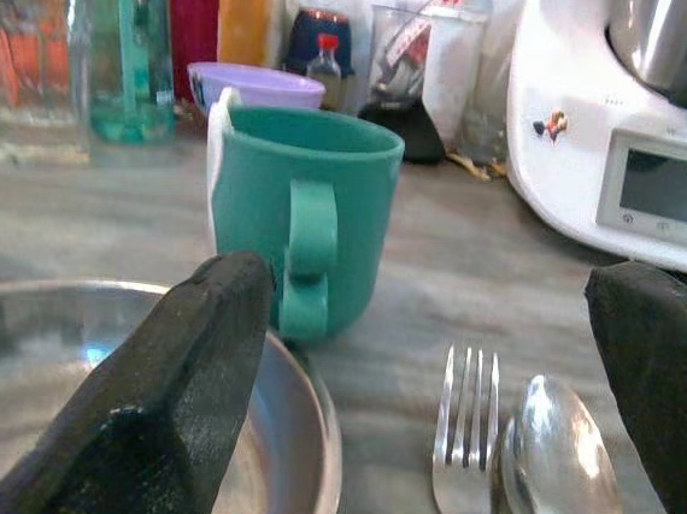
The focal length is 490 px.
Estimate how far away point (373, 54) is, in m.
0.565
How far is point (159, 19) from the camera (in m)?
0.402
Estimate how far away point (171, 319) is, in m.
0.069
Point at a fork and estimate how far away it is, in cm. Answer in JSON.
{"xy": [463, 489], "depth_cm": 16.1}
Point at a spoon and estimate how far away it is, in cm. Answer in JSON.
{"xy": [559, 456], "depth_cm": 17.1}
